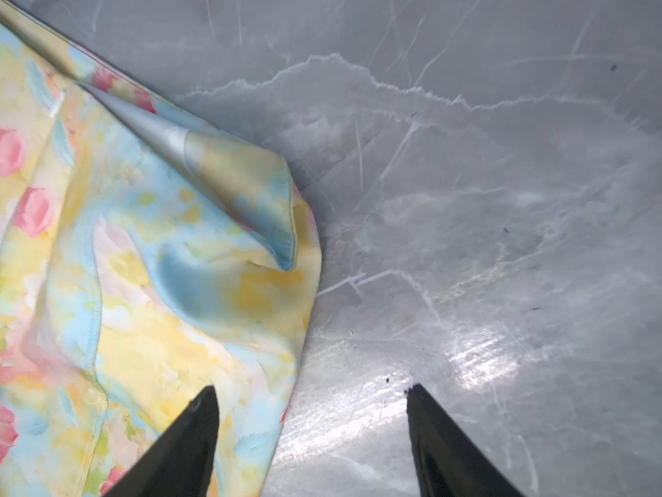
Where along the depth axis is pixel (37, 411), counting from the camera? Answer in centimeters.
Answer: 19.0 centimeters
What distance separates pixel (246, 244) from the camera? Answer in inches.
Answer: 4.8 inches
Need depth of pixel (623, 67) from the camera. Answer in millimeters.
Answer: 121 millimeters
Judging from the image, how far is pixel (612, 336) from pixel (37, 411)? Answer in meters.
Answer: 0.349 meters
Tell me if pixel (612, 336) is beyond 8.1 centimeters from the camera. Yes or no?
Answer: Yes
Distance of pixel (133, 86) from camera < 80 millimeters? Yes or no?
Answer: No
